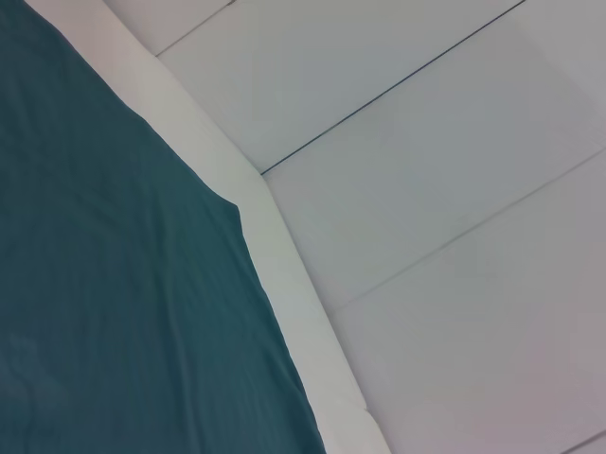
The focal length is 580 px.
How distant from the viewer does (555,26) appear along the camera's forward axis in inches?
44.51

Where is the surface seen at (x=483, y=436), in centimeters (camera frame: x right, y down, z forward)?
(27.8, 30.8, 86.9)

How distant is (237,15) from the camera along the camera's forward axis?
98.1 centimetres

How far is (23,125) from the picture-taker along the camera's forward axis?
1.423 ft

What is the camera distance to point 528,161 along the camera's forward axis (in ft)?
3.444

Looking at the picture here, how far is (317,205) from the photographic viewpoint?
3.954 feet

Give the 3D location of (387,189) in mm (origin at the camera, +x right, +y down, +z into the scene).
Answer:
(181, -83, 1151)

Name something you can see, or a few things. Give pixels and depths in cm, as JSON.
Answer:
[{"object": "tiled floor", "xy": [455, 188], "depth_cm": 108.8}]

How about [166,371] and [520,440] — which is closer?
[166,371]

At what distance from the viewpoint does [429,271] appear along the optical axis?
1.036m

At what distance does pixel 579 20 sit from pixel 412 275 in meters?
0.593

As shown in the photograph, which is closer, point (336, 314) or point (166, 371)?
point (166, 371)

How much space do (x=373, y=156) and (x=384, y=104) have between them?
12.3cm

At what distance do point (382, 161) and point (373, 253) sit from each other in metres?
0.205

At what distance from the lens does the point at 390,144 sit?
3.904 feet

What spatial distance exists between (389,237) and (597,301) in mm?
365

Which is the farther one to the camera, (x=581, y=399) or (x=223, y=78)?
(x=223, y=78)

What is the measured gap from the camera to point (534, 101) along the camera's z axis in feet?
3.583
